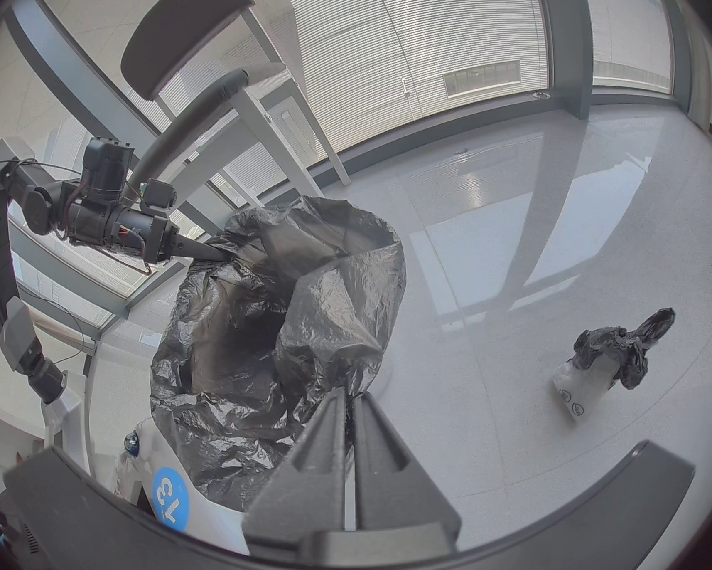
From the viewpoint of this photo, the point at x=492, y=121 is 561 millimeters away.
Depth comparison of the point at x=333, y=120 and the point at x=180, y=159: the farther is the point at x=333, y=120.
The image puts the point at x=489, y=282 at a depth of 386 millimeters.
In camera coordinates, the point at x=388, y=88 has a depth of 544 millimeters.
